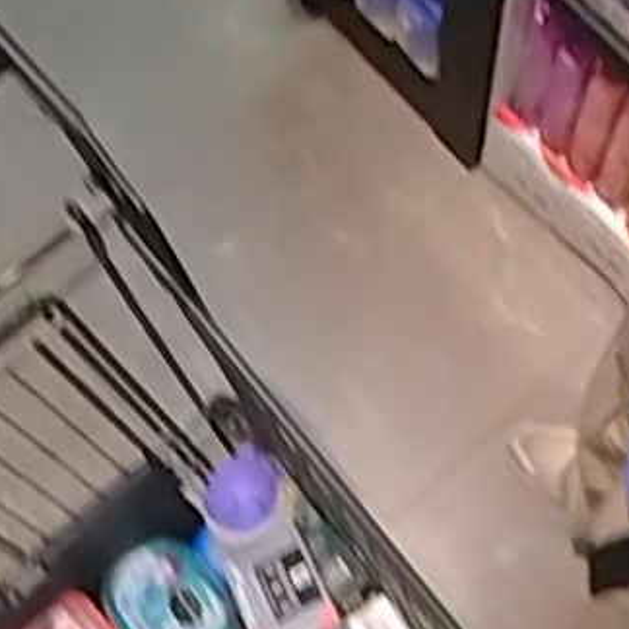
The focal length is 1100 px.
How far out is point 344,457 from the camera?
1.578 metres

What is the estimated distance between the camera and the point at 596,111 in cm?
131.6

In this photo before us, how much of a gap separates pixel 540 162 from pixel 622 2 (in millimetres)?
392

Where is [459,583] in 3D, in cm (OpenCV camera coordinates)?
(19.6, 36.5, 145.3)

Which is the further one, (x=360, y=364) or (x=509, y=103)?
(x=360, y=364)

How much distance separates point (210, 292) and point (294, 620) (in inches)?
34.42

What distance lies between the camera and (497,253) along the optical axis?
1.633m

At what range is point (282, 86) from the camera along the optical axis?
1708 mm

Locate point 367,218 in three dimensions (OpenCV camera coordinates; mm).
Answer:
(83, -144, 1677)

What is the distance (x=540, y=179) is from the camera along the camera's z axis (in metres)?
1.521

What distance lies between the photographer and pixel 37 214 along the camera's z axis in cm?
177.1

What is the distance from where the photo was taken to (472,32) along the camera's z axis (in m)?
1.376

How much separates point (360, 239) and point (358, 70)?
25.6 cm

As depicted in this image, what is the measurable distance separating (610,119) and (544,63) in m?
0.104

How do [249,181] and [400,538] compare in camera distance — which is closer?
[400,538]

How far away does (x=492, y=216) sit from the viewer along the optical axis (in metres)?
1.643

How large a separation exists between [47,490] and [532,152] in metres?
0.899

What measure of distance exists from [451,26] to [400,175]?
32.2 centimetres

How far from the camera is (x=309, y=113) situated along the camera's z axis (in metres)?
1.718

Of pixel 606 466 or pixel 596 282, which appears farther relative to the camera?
pixel 596 282

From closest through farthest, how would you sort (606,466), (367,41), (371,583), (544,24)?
(371,583) < (606,466) < (544,24) < (367,41)

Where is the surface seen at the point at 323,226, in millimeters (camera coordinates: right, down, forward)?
(16, -132, 1686)

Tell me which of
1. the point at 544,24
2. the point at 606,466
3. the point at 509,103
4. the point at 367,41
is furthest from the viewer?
the point at 367,41
